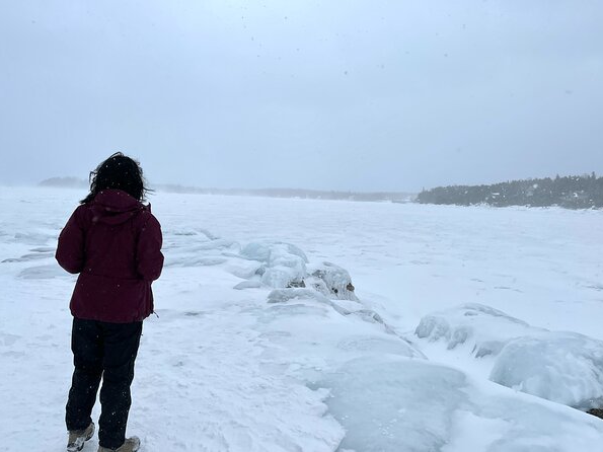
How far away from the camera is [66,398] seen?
3.38m

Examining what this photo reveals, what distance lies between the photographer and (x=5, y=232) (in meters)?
15.4

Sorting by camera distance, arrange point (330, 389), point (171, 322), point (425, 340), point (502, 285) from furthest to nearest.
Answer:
point (502, 285)
point (425, 340)
point (171, 322)
point (330, 389)

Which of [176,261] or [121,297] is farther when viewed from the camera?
[176,261]

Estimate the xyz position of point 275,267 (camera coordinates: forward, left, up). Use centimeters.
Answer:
(886, 57, -89)

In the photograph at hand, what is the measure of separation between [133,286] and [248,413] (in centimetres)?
143

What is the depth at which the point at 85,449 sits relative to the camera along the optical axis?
269cm

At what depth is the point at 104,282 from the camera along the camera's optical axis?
2466 mm

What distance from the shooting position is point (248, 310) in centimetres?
612

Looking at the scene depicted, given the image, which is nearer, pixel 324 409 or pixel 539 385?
pixel 324 409

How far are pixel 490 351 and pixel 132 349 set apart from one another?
16.2ft

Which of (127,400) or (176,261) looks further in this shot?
(176,261)

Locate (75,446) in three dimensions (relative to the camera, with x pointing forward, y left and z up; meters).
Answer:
(2.62, 1.44, -1.41)

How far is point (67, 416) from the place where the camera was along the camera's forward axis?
8.66 ft

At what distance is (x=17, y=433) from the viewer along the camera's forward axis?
9.34 ft

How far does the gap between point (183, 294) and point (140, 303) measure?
186 inches

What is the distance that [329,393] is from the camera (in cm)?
349

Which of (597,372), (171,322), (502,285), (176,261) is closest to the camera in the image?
(597,372)

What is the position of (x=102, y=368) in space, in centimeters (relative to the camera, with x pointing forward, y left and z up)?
(260, 125, -90)

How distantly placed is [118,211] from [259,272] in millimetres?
7347

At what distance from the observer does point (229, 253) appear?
1217cm

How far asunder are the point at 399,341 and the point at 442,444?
199 cm

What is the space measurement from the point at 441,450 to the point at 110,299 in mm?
2374
